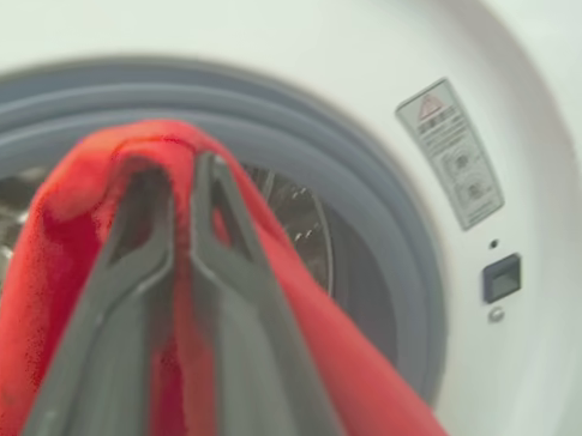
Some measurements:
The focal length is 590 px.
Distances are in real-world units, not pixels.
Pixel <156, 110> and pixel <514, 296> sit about 225 millimeters from each other.
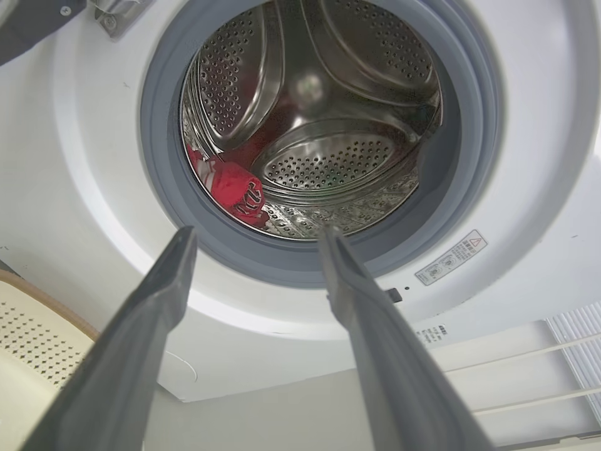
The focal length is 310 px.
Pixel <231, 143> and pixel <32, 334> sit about 510 millimeters from each other.
